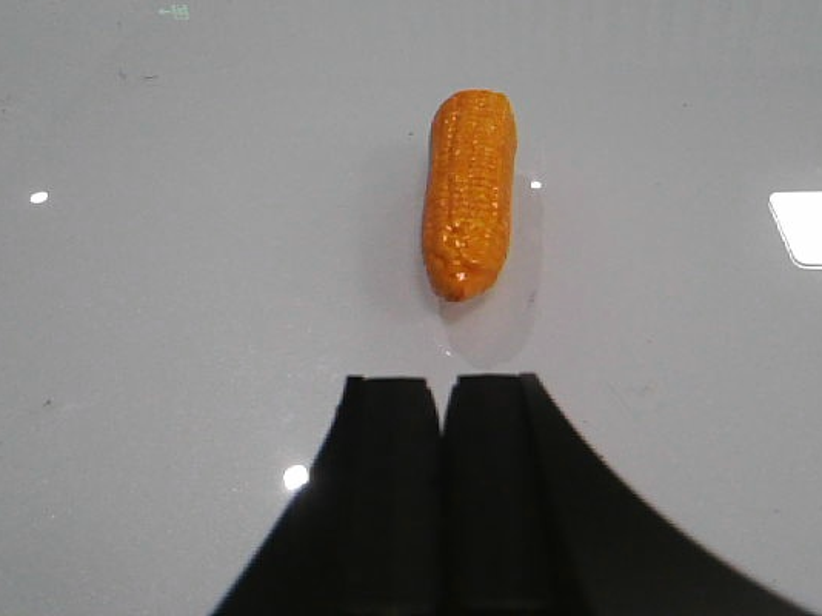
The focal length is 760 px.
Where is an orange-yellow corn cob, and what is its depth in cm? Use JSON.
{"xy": [468, 194], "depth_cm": 32.7}
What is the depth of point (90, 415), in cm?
29.5
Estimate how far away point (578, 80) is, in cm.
47.9
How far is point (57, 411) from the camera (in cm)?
29.7
